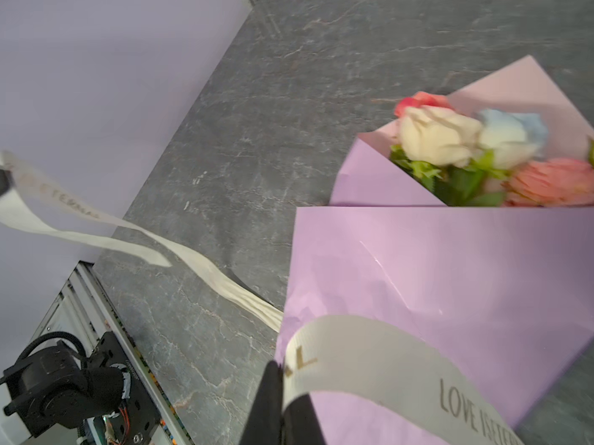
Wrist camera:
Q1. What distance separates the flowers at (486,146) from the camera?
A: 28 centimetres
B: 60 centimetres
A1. A: 28 centimetres

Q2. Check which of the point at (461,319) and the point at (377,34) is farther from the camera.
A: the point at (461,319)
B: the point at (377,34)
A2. B: the point at (377,34)

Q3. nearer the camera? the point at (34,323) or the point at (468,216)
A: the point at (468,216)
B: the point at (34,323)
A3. A: the point at (468,216)

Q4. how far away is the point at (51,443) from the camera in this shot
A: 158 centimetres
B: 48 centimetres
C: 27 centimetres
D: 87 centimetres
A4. B: 48 centimetres

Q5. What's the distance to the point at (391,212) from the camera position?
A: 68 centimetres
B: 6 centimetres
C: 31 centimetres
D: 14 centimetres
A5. C: 31 centimetres

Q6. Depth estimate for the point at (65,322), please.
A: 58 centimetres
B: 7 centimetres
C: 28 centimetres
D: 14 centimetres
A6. A: 58 centimetres

